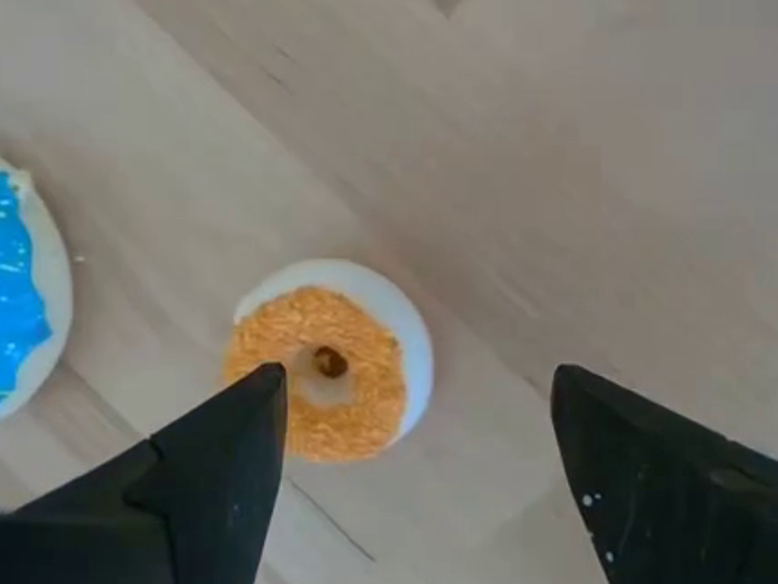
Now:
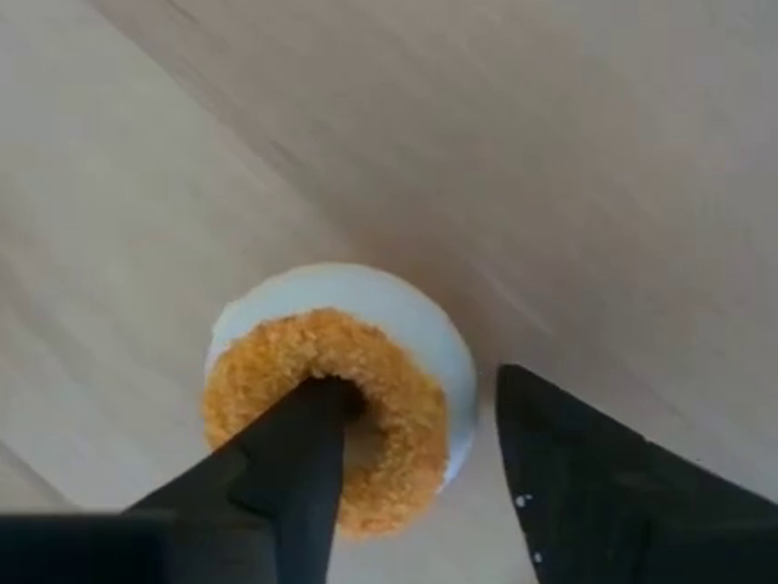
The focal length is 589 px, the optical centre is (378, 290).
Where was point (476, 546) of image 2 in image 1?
[473, 491]
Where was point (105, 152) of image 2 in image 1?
[205, 176]
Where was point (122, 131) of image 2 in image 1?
[218, 161]
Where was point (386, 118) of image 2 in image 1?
[412, 157]
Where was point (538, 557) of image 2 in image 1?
on the gripper
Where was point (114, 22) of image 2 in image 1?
[219, 84]
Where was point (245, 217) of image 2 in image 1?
[305, 227]
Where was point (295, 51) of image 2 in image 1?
[349, 108]
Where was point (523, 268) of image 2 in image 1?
[511, 270]
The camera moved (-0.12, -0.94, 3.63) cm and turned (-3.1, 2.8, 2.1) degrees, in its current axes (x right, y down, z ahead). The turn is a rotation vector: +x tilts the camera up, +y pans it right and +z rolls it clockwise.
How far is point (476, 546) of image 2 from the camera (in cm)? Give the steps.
Same point in image 1: (473, 491)
Lens distortion: small
With the camera's turn undone = (473, 491) rotated by (3.1, -2.8, -2.1) degrees = (449, 452)
Shift in y = 452 - 546 = -94 px
Pixels from centre = 452 - 290 = 162 px
Depth = (focal length * move down - pixels from centre * move ahead) / shift = (589 * (-0.94) - 162 * 3.63) / (-94) = (-553.66 - 588.06) / (-94) = -1141.72 / (-94) = 12.1 cm
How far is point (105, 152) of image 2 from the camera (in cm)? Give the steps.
Same point in image 1: (205, 176)
Lens distortion: small
With the camera's turn undone = (205, 176) rotated by (3.1, -2.8, -2.1) degrees = (166, 148)
Shift in x = 166 - 105 = 61 px
Pixels from centre = 166 - 378 = -212 px
Depth = (focal length * move right - pixels from centre * move ahead) / shift = (589 * (-0.12) - (-212) * 3.63) / 61 = (-70.68 - (-769.56)) / 61 = 698.88 / 61 = 11.5 cm
